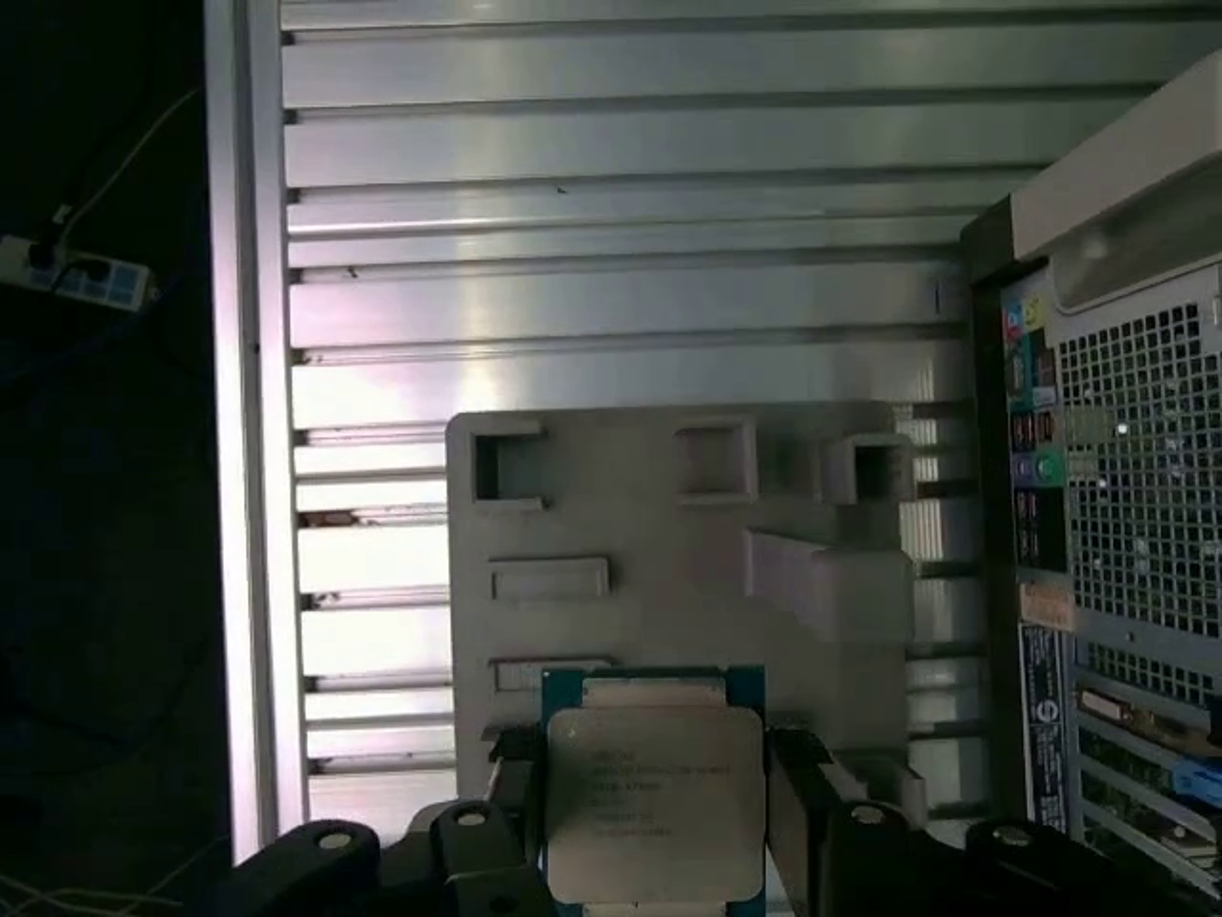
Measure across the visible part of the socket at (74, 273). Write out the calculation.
Actual size ≈ 7.6 cm
Edge pixels: (69, 299), (79, 250)
Size in pixels = √((79 − 69)² + (299 − 250)²) = 50 px
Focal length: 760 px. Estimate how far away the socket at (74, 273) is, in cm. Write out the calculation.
Depth = focal length × actual size / size in pixels = 760 × 7.6 / 50 = 115.5 cm
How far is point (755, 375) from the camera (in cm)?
37.0
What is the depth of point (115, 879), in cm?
115.9
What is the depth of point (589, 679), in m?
0.15
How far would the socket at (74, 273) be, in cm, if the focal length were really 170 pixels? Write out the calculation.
Depth = focal length × actual size / size in pixels = 170 × 7.6 / 50 = 25.8 cm
